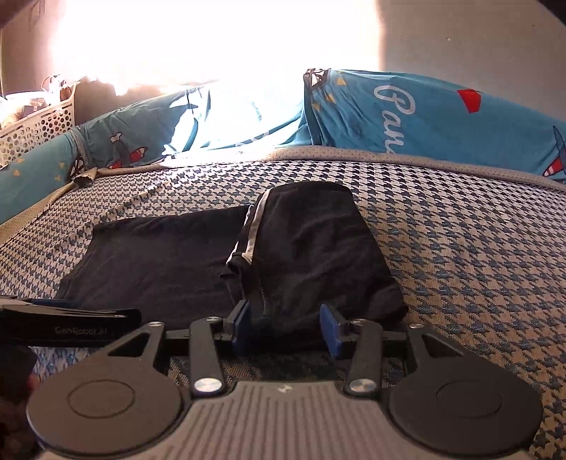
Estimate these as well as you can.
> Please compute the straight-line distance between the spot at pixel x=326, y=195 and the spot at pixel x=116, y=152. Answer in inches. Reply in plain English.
The direct distance between the spot at pixel x=326, y=195 and the spot at pixel x=116, y=152 works out to 25.2 in.
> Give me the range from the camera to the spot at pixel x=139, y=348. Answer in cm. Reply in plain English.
The distance between the lens and the spot at pixel x=139, y=348 is 7.3 cm.
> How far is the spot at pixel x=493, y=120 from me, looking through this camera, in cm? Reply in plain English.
The z-distance from the camera to the spot at pixel x=493, y=120 is 37.4 cm.
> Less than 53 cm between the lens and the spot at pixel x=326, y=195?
yes
